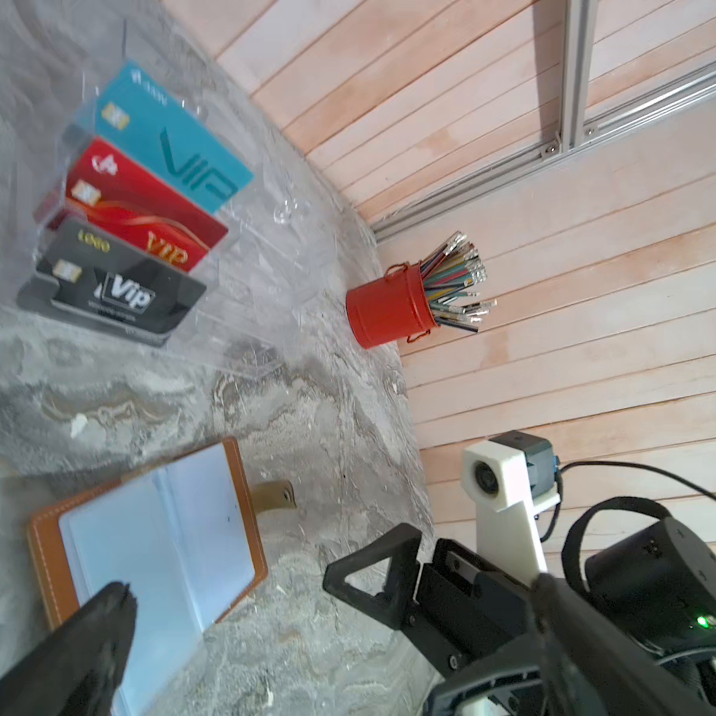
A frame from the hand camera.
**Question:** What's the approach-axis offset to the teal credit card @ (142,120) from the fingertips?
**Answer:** 16.9 cm.

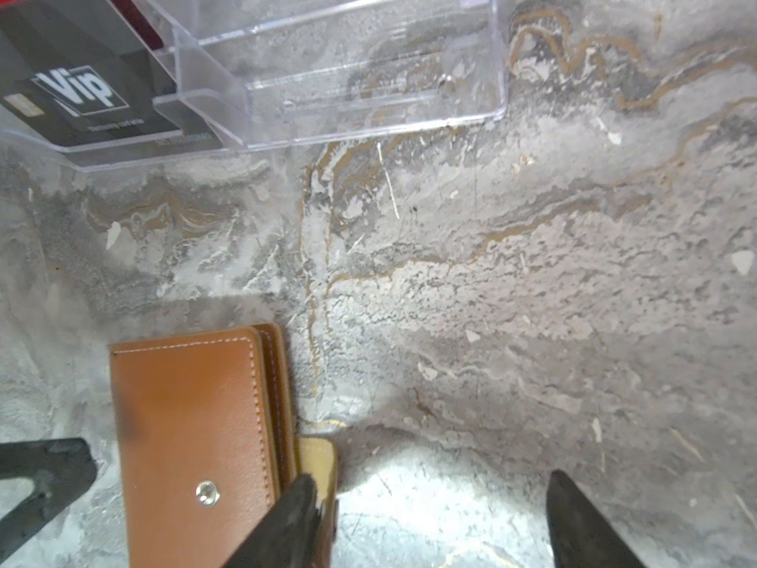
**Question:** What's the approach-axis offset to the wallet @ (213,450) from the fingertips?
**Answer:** 3.1 cm.

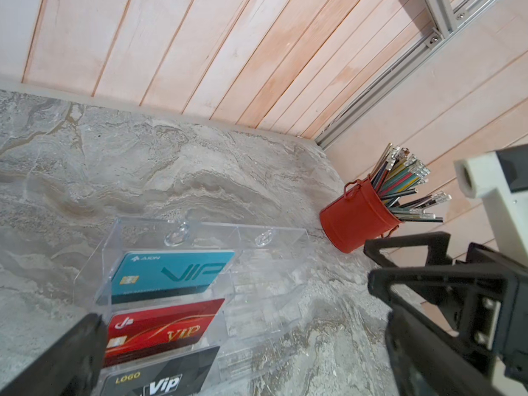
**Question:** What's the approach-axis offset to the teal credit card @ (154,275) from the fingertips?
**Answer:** 8.1 cm.

